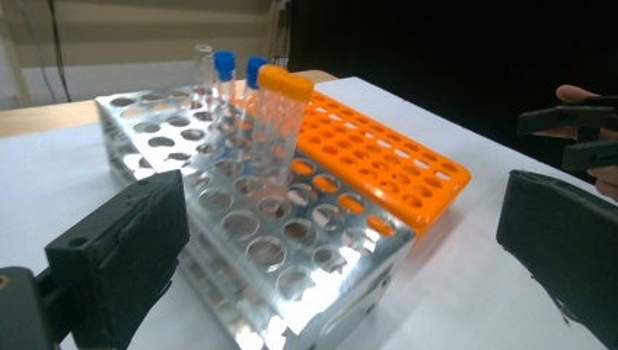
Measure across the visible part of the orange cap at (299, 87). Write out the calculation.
True span ~ 1.9 cm
Endpoints: (284, 84), (312, 91)
Apparent span = sqrt((312 - 284)**2 + (91 - 84)**2) = 29 px
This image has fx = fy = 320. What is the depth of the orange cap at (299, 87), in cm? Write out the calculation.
Depth = focal length * true span / apparent span = 320 * 1.9 / 29 = 21.0 cm
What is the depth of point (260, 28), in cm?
173.8
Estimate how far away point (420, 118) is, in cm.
54.9
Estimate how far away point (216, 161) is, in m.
0.211
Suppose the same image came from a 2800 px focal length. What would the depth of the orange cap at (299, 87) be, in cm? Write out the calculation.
Depth = focal length * true span / apparent span = 2800 * 1.9 / 29 = 183.4 cm
